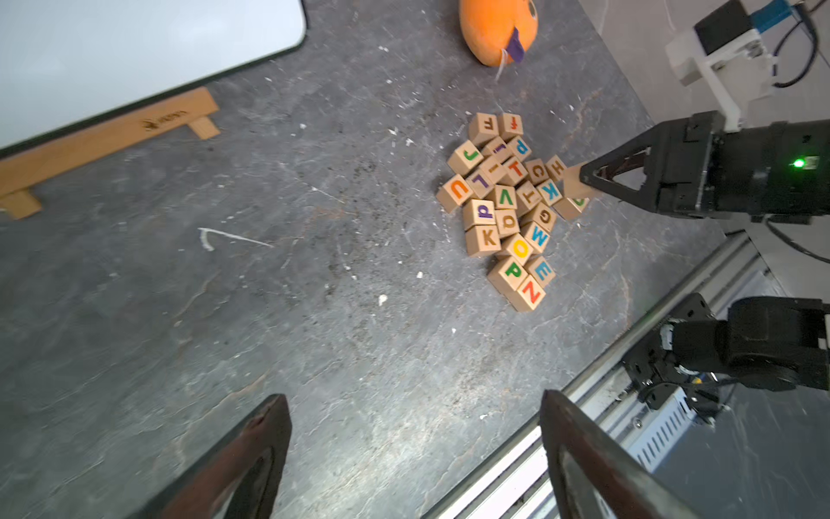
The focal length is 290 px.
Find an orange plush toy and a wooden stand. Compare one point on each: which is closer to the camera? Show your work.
Orange plush toy: at (499, 24), depth ≈ 38.9 cm
Wooden stand: at (183, 105), depth ≈ 26.0 cm
Compare the depths: 26.0 < 38.9
Closer: wooden stand
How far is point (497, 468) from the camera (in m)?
0.310
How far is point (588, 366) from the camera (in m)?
0.378
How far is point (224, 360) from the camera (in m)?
0.269
